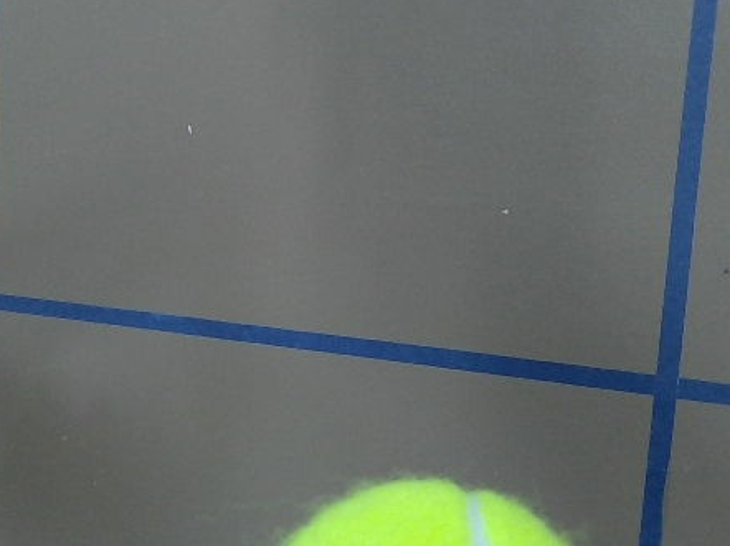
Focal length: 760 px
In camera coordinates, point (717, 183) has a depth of 354 mm.
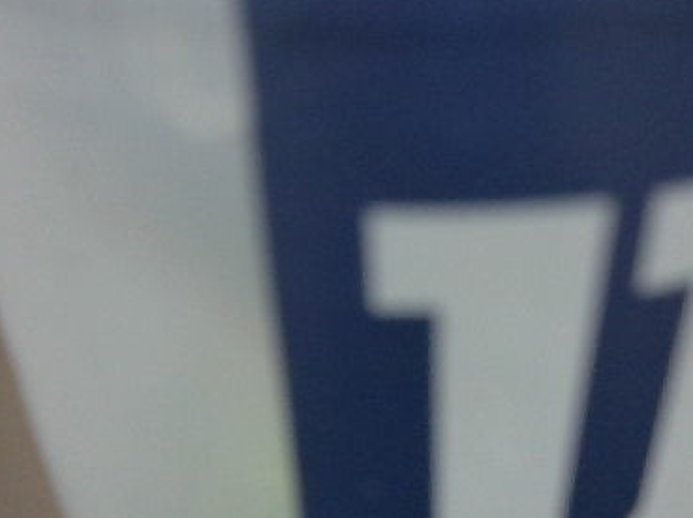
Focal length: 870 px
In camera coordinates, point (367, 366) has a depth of 104 mm.
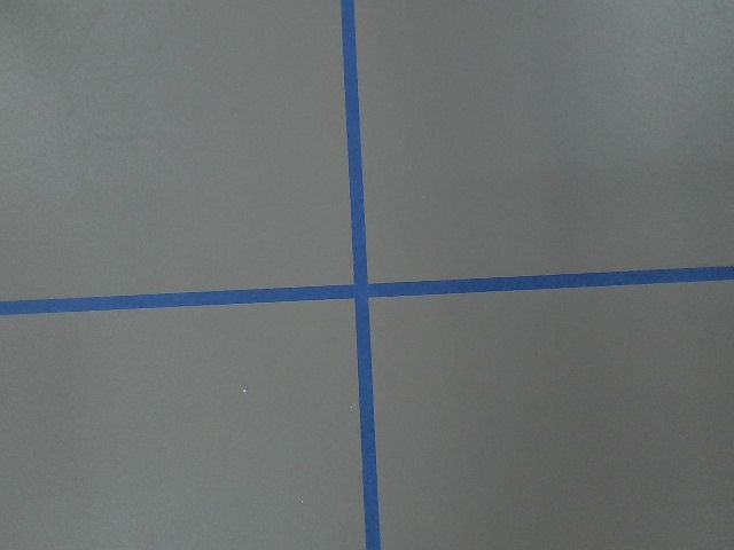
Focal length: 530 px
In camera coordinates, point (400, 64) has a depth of 406 mm.
